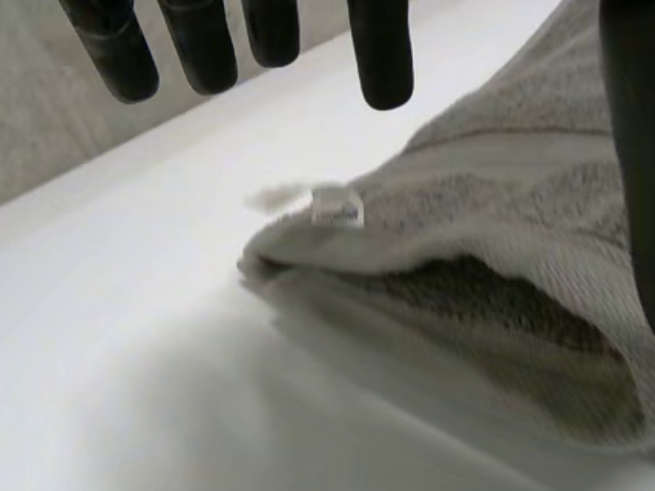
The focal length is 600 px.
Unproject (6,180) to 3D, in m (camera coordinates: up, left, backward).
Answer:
(0.064, 0.311, -0.613)

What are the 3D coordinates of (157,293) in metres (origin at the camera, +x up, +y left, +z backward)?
(-0.030, 0.104, -0.381)

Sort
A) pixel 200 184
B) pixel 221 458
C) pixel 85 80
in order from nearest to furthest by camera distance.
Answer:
pixel 221 458, pixel 200 184, pixel 85 80

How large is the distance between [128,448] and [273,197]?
22.5cm

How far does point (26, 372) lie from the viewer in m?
0.349

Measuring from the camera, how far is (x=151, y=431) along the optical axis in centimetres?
27.7

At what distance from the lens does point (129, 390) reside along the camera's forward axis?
0.308m

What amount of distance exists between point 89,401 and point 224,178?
241 mm

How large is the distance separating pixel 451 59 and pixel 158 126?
32.8 cm

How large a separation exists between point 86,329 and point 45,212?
0.752ft

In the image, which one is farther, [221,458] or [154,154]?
[154,154]

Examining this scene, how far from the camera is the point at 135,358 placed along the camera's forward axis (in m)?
0.330

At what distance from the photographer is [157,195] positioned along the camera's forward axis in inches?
20.17

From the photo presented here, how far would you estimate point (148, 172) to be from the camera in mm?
565

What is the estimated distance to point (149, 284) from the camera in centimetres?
39.4

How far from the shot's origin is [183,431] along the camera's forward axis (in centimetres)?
27.0

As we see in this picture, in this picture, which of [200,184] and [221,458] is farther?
[200,184]

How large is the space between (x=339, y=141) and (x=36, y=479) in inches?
13.21

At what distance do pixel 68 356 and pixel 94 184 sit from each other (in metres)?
0.266

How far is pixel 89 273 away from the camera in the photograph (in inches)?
16.91

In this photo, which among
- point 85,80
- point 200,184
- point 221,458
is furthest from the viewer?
point 85,80

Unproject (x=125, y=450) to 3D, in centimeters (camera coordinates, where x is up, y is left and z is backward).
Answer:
(-9.0, 8.8, -27.3)
